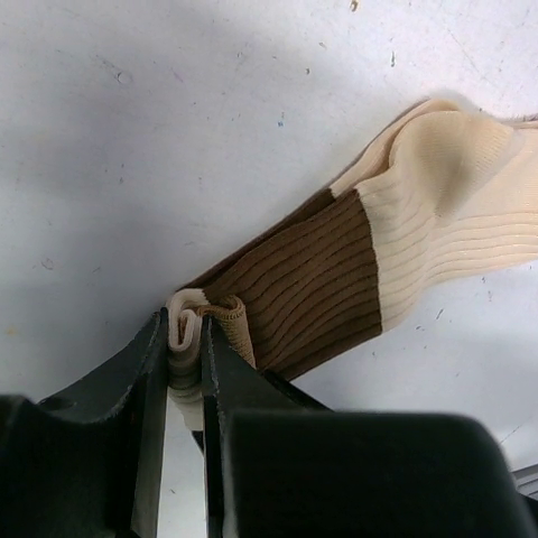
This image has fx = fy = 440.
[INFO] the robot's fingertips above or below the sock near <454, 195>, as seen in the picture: below
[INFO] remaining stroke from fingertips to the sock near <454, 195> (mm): 61
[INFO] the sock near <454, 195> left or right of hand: right
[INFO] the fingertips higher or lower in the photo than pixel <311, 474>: higher
